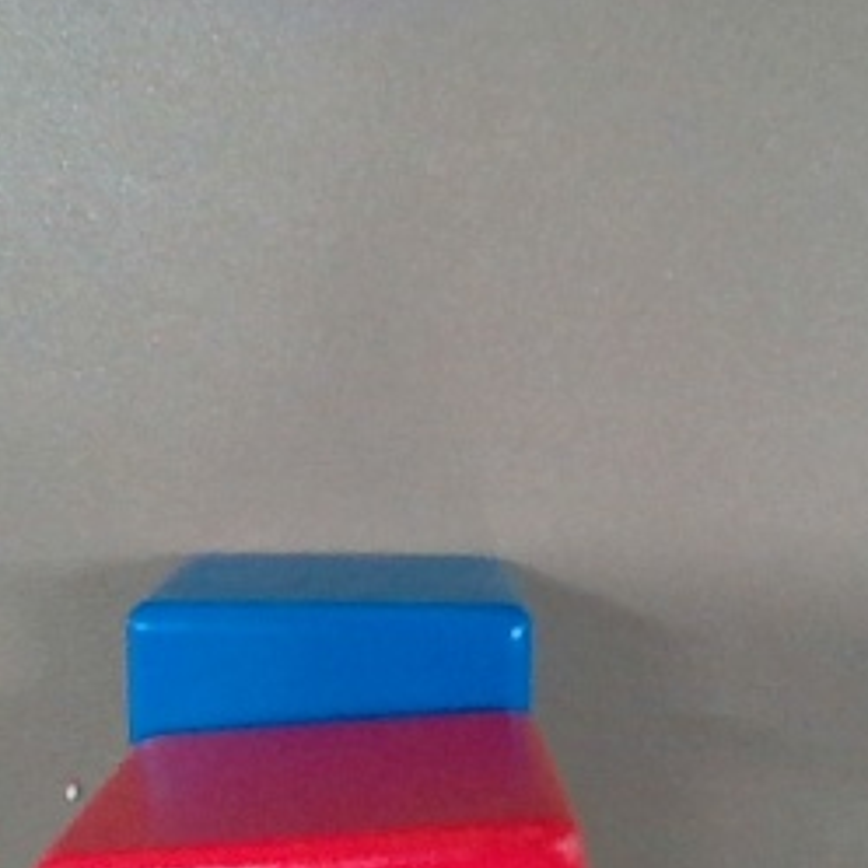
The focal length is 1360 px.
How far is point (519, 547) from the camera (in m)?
0.212
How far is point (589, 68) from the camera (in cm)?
20.1
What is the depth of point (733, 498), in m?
0.212
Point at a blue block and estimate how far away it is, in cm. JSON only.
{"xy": [246, 638], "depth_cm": 16.6}
